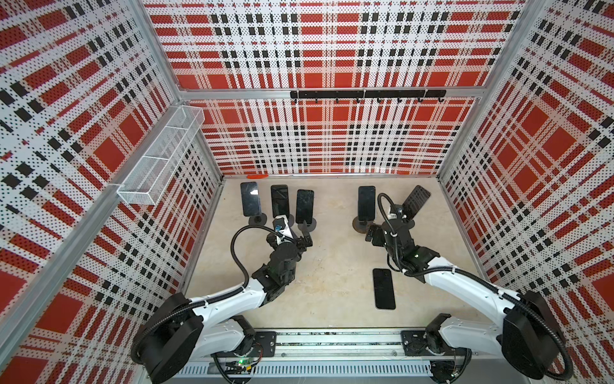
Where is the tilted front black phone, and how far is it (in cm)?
(384, 295), 84.3 cm
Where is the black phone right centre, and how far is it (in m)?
(363, 192), 0.938 m
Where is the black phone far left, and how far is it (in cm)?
(247, 188), 99.4 cm
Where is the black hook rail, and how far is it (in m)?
(420, 94), 0.894 m
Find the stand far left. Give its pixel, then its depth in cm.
(255, 221), 105.2 cm
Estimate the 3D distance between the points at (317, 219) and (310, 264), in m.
0.22
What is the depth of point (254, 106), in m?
0.97
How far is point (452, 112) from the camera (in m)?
0.99
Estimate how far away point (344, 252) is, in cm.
96.4
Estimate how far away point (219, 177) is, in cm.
124.5
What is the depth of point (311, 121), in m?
1.04
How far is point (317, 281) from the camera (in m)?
0.89
